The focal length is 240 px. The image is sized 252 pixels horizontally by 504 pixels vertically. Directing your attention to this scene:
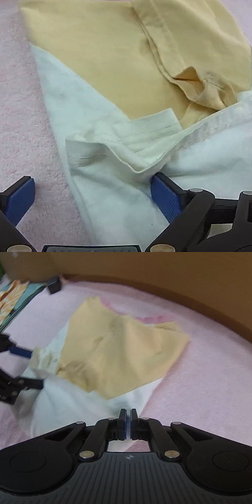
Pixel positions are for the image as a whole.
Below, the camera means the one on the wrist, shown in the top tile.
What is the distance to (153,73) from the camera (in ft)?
0.654

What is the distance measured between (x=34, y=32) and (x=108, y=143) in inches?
4.75

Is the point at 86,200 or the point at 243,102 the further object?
the point at 243,102

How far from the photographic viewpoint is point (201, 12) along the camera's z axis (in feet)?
0.720

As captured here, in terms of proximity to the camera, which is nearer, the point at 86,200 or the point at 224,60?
the point at 86,200

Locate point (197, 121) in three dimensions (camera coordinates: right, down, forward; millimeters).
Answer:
(54, -3, 180)

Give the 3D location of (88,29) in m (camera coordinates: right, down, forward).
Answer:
(-0.032, -0.087, 0.206)

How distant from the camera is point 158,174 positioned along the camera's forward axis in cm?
14.9

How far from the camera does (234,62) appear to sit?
0.676 ft

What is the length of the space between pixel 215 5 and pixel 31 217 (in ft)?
0.900

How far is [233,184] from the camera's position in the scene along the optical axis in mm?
156

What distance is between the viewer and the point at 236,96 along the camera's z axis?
189mm

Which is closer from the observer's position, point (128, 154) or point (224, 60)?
point (128, 154)

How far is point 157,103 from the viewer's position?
7.44 inches

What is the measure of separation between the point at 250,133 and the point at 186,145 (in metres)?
0.065

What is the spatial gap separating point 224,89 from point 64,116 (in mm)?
127

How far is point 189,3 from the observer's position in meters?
0.217
